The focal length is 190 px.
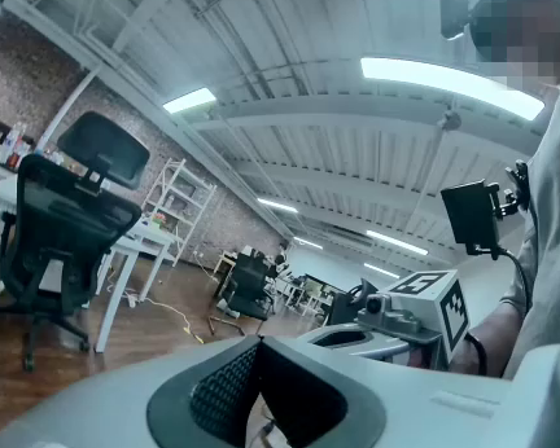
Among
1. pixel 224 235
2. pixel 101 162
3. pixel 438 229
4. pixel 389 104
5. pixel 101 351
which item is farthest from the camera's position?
pixel 224 235

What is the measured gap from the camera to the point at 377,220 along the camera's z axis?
4.35 m

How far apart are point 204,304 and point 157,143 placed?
319.4 centimetres

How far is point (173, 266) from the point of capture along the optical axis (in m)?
3.74

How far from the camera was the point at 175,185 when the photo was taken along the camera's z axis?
12.509 feet

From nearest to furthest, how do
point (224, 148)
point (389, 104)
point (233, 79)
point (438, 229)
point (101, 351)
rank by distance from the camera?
point (101, 351) → point (389, 104) → point (233, 79) → point (438, 229) → point (224, 148)

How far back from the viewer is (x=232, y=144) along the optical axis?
412.2 cm

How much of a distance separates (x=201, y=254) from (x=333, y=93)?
15.149 ft

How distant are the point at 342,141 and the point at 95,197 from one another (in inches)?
114.13

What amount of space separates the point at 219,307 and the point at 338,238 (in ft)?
10.90

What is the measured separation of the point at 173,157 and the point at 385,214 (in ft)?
15.10

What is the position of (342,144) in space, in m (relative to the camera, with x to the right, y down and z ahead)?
(0.924, -1.169, 2.772)

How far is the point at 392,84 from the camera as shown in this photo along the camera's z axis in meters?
1.60

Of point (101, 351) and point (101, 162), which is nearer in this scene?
point (101, 162)

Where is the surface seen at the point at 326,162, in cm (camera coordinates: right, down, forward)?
(80.5, -107.5, 336.9)

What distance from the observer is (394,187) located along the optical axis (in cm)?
303.2

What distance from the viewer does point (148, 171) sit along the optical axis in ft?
10.85

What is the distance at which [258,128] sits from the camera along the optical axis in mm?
3261

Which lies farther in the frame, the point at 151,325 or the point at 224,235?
the point at 224,235

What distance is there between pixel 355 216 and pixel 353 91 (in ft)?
10.68

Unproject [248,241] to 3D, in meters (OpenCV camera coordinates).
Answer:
(-0.973, 0.533, 5.927)

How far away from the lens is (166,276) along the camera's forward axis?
9.617 feet

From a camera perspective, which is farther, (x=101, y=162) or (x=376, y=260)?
(x=376, y=260)
